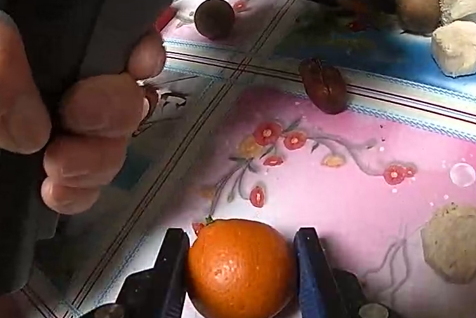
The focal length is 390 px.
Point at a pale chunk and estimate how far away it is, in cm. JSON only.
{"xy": [459, 45], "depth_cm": 14.1}
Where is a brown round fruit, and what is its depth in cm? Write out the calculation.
Pixel: (215, 16)
Edges: (194, 19), (235, 19)
Size in pixels = 235 − 194 = 41 px
Real size ≈ 2.3 cm
Depth = focal length × real size / size in pixels = 390 × 2.3 / 41 = 21.9 cm
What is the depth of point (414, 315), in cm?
10.2
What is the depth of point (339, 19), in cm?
19.4
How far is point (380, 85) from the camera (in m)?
0.16
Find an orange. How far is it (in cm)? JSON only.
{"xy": [240, 266], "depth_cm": 10.2}
